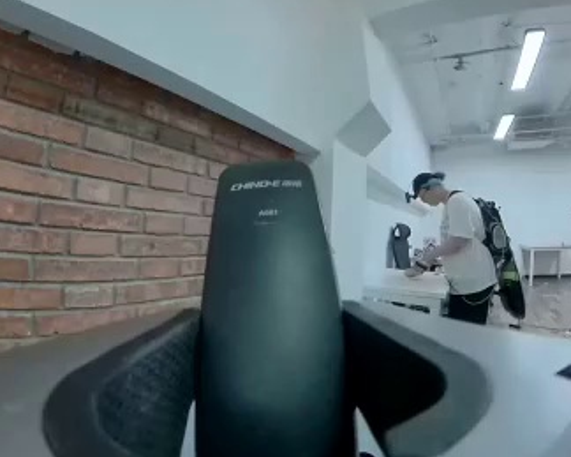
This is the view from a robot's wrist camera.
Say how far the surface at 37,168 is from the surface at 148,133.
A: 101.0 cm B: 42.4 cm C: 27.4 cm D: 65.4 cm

C

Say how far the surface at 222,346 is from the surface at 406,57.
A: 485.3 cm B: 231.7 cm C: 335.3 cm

C

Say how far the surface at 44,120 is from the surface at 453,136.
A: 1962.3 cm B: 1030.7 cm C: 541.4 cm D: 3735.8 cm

C

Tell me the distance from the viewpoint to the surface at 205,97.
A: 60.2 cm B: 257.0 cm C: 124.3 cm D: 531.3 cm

A

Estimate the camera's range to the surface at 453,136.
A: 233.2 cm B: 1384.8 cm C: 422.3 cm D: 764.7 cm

C

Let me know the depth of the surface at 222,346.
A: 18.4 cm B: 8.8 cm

B

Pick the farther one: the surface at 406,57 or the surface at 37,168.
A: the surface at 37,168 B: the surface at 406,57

B

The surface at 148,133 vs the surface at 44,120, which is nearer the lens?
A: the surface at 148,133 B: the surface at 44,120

B

